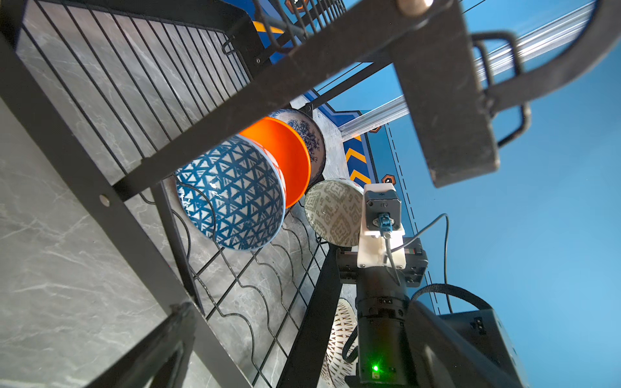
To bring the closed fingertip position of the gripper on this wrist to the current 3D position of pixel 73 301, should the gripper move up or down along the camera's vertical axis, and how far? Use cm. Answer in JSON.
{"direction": "down", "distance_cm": 2.4}

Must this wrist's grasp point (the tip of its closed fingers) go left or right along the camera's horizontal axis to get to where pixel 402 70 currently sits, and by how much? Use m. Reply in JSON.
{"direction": "right", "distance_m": 0.029}

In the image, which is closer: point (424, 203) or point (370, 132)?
point (424, 203)

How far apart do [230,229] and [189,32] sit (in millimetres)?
267

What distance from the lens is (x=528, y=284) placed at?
1.676 feet

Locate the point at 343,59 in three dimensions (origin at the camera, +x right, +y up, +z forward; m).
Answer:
(0.012, 0.036, 0.063)

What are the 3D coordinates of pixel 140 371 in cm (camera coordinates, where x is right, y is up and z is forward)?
(-4.5, -4.7, 6.0)

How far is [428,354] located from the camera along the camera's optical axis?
82 mm

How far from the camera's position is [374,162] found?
0.764m

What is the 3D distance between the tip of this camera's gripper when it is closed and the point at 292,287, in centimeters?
27.2

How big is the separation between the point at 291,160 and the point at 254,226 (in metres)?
0.090

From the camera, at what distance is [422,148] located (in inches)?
2.74

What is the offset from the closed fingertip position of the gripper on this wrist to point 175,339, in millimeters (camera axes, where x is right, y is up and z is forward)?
(-44, 1, -17)

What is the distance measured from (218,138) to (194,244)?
18.4cm

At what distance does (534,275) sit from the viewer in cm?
50.9

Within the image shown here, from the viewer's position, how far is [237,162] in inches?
8.85

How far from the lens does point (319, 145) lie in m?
0.316

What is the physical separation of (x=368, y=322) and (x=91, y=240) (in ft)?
0.844

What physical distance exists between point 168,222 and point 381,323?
209 millimetres

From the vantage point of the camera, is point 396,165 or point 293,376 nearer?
point 293,376

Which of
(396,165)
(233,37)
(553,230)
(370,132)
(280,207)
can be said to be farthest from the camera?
(370,132)

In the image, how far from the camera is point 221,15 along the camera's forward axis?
0.996 feet

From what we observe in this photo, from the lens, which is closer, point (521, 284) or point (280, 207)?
point (280, 207)

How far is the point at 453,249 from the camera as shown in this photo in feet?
1.971

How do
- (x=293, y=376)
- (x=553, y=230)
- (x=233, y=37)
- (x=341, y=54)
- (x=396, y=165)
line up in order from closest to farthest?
1. (x=341, y=54)
2. (x=293, y=376)
3. (x=233, y=37)
4. (x=553, y=230)
5. (x=396, y=165)

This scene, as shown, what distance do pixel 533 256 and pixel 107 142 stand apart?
2.659 ft

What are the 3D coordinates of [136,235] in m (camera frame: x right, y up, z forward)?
(-0.110, -0.028, 0.144)
